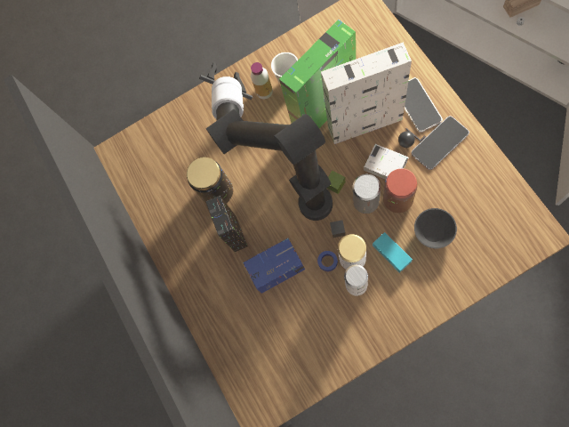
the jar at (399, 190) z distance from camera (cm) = 135
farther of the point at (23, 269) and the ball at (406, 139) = point at (23, 269)
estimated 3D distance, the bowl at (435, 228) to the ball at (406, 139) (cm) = 24
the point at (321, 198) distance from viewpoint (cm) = 141
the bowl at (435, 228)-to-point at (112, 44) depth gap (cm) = 125
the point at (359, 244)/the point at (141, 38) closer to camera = point at (359, 244)
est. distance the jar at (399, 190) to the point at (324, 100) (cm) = 30
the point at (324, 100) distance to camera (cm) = 145
